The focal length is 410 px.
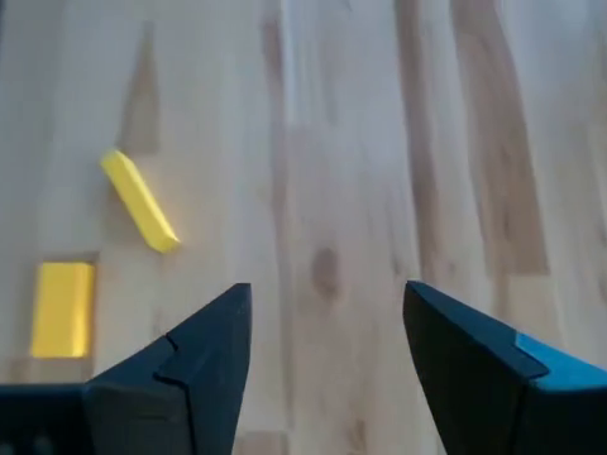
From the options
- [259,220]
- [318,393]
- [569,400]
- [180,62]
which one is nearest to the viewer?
[569,400]

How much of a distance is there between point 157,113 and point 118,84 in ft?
0.134

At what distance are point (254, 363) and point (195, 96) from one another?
7.78 inches

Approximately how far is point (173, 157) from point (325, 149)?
0.110 metres

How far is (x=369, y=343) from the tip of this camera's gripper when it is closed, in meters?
0.172

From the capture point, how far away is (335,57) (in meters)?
0.313

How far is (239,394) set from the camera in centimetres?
9.1

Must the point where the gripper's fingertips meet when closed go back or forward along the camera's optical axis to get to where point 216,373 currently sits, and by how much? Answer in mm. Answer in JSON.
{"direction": "back", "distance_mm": 37}

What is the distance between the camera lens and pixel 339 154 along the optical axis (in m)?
0.296

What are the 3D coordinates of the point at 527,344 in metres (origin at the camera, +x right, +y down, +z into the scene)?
(0.039, 0.020, 0.072)

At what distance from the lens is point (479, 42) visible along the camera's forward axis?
315 mm

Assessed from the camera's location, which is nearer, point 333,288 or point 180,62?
point 333,288

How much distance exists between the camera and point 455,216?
286 mm

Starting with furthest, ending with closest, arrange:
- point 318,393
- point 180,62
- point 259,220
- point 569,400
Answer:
1. point 180,62
2. point 259,220
3. point 318,393
4. point 569,400

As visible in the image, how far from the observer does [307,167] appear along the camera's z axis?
0.294 m

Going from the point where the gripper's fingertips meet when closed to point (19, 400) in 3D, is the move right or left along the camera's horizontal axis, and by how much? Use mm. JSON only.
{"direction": "left", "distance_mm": 33}

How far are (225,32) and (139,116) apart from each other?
0.311ft

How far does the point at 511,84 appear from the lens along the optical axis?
0.308m

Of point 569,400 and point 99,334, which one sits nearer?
point 569,400

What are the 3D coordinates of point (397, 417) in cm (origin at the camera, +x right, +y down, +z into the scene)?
(5.9, 12.0, 25.8)

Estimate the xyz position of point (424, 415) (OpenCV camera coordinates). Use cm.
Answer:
(7.6, 11.8, 25.8)

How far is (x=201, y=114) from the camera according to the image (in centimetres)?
30.3

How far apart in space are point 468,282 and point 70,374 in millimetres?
270

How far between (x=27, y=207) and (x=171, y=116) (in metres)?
0.122

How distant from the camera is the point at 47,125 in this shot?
301mm

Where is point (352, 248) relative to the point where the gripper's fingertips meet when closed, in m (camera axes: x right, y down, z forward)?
(0.025, -0.004, 0.172)

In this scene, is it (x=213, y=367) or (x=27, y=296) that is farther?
(x=27, y=296)
